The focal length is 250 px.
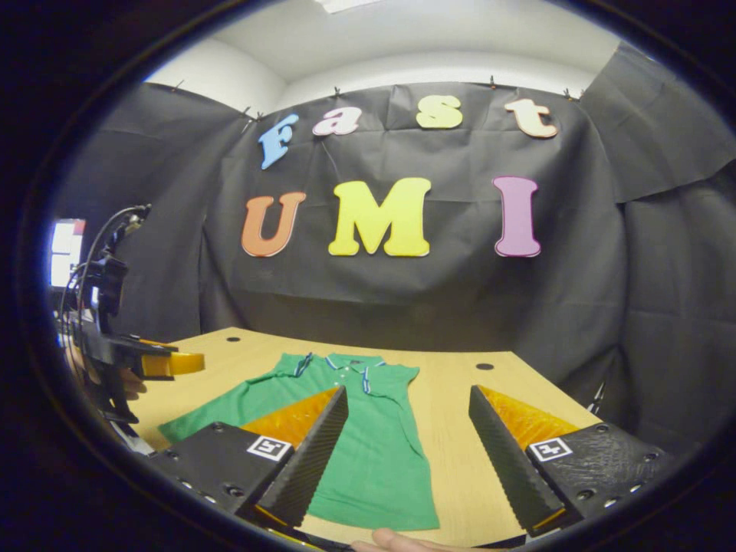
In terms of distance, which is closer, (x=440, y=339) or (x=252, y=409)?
(x=252, y=409)

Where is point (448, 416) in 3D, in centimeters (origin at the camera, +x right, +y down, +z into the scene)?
(14.3, 30.8, 38.1)

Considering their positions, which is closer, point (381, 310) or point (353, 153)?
point (381, 310)

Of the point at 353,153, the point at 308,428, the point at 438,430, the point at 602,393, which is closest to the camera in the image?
the point at 308,428

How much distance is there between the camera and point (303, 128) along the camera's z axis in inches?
40.37

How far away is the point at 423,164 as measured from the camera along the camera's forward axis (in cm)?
83.1

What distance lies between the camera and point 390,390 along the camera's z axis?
0.500 meters

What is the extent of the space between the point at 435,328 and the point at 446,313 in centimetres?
7.2

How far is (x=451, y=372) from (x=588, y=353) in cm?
50.4

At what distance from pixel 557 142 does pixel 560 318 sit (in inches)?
31.04

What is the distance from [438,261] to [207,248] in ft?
3.606

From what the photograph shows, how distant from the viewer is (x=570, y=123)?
574mm

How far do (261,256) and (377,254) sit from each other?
50.4cm

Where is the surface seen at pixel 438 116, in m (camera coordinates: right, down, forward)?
(0.270, -0.810, 0.836)

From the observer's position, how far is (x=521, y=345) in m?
0.692

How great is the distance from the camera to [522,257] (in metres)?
0.671

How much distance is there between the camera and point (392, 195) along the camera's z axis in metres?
0.843

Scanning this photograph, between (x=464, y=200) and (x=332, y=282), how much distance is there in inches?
22.21

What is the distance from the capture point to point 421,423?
0.368 m

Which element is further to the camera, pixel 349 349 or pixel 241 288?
pixel 241 288

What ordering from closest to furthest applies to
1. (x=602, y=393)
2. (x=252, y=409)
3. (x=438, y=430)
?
(x=438, y=430) → (x=252, y=409) → (x=602, y=393)

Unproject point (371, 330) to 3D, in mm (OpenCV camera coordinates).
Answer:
(8, 215, 834)

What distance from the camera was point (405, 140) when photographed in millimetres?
868
